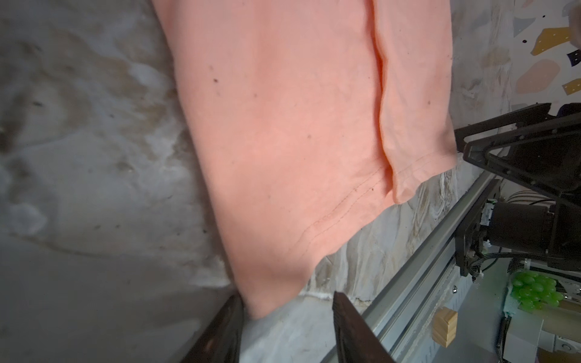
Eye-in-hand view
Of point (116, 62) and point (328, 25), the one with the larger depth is point (328, 25).
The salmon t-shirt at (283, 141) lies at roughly 96 mm from the camera.
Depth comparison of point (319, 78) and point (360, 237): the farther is point (360, 237).
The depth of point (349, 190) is 125 mm.
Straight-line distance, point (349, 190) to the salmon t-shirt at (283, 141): 54 mm.
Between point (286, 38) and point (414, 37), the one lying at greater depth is point (414, 37).
